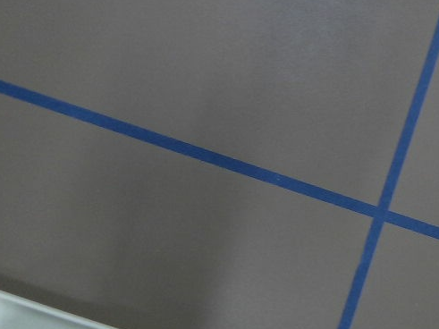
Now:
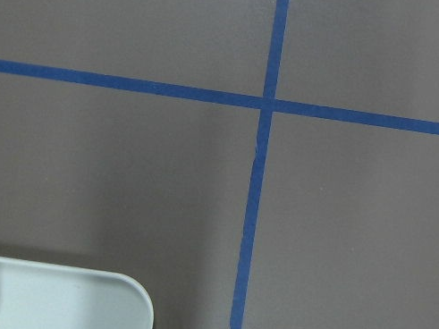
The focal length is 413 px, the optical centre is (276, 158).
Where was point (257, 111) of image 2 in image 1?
[370, 219]
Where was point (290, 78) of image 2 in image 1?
[404, 193]
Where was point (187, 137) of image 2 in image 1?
[299, 233]
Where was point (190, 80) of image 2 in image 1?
[311, 179]
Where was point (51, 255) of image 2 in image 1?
[148, 328]
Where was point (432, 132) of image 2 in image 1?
out of view
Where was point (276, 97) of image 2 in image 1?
[390, 208]
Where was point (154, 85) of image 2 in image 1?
[276, 177]
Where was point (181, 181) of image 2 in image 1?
[287, 275]
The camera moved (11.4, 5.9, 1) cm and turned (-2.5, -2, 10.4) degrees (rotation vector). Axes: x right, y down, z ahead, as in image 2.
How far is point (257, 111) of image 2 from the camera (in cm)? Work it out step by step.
Same point in image 1: (370, 219)
Lens distortion: small
With the camera's turn undone = (370, 219) rotated by (2.5, 2, -10.4) degrees = (393, 182)
Parallax in x = 393 - 257 = 136 px
Pixels from centre = 393 - 276 = 117 px
Depth = (focal length · move right - pixels from centre · move ahead) / parallax = (413 · 11.4 - 117 · 1) / 136 = (4708.2 - 117) / 136 = 4591.2 / 136 = 33.8 cm
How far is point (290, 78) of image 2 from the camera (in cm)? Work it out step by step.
Same point in image 1: (404, 193)
Lens distortion: small
With the camera's turn undone = (404, 193) rotated by (2.5, 2, -10.4) degrees = (422, 150)
Parallax in x = 422 - 290 = 132 px
Pixels from centre = 422 - 276 = 146 px
Depth = (focal length · move right - pixels from centre · move ahead) / parallax = (413 · 11.4 - 146 · 1) / 132 = (4708.2 - 146) / 132 = 4562.2 / 132 = 34.6 cm
